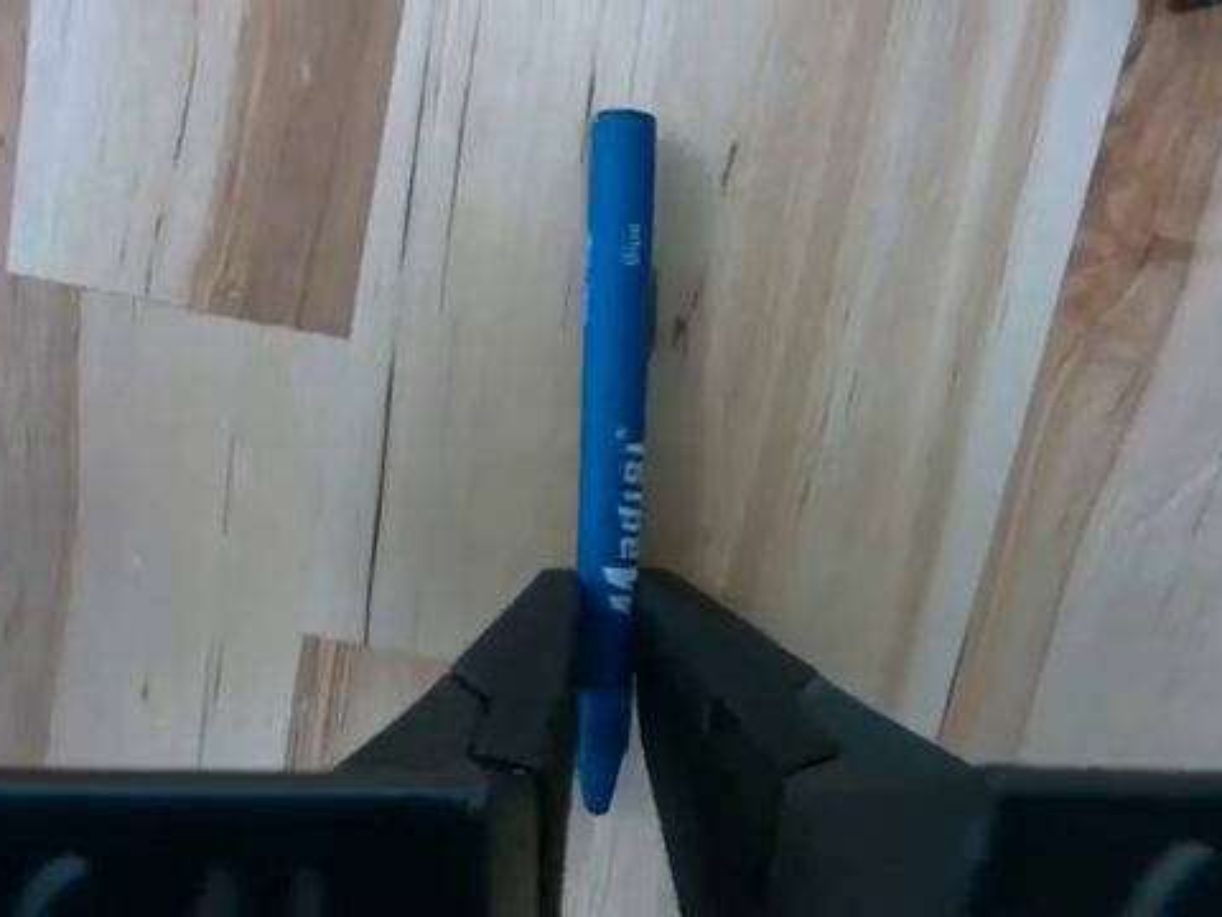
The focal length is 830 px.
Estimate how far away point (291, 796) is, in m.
0.035
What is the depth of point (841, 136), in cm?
10.1
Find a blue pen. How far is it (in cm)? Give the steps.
Position in the image: (619, 329)
Opposite edges: (603, 814), (625, 111)
Span in the image = sqrt((625 - 603)^2 + (814 - 111)^2) = 703 px
Physical span: about 8.4 cm
Distance from the camera = focal length * physical span / span in the image = 830 * 8.4 / 703 = 9.9 cm
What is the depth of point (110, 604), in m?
0.110
